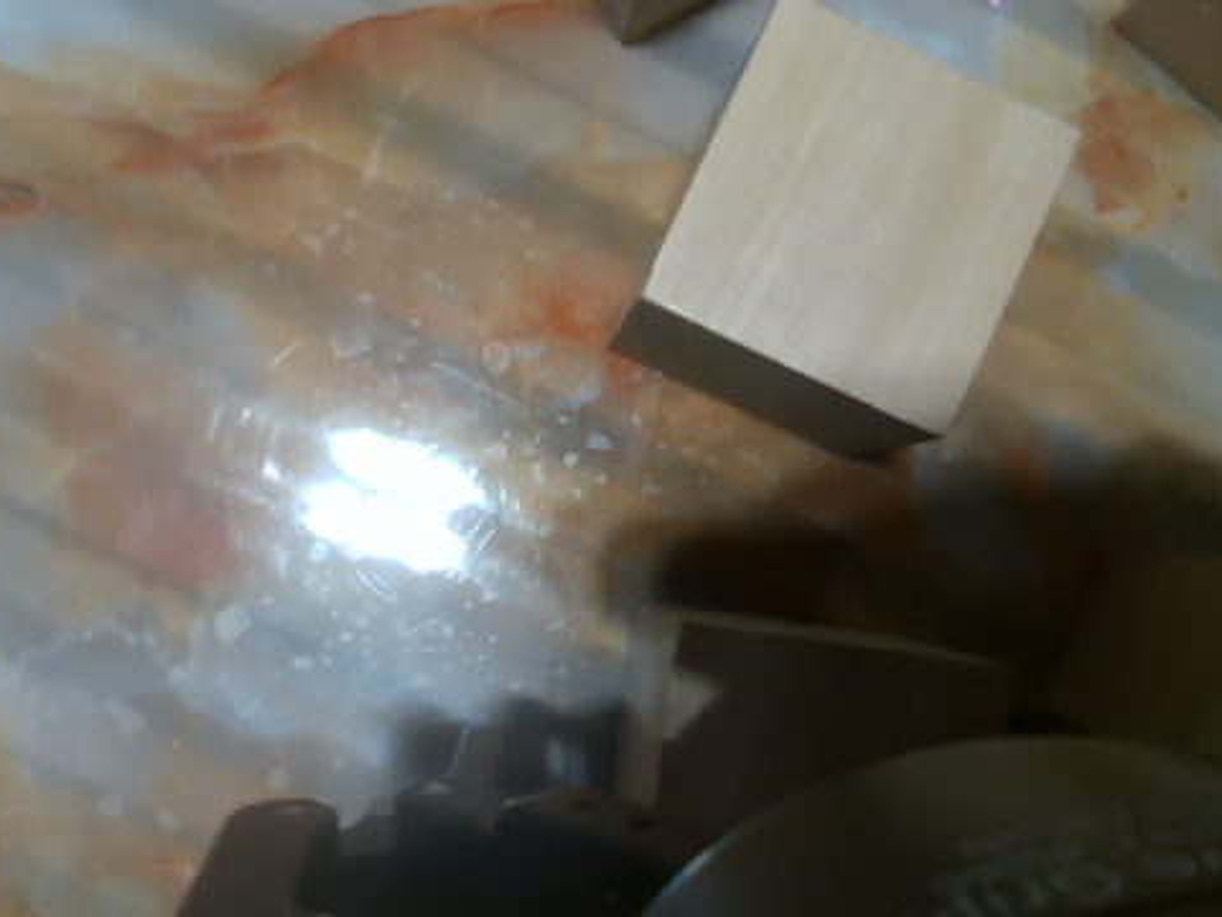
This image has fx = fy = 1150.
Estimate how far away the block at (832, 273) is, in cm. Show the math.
True size ~ 7.5 cm
Edges: (764, 418), (933, 64)
Size in pixels = sqrt((933 - 764)**2 + (418 - 64)**2) = 392 px
Distance from the camera = focal length * true size / size in pixels = 1150 * 7.5 / 392 = 22.0 cm
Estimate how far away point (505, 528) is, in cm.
25.3
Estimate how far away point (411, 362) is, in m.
0.255
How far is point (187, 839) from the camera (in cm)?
24.5
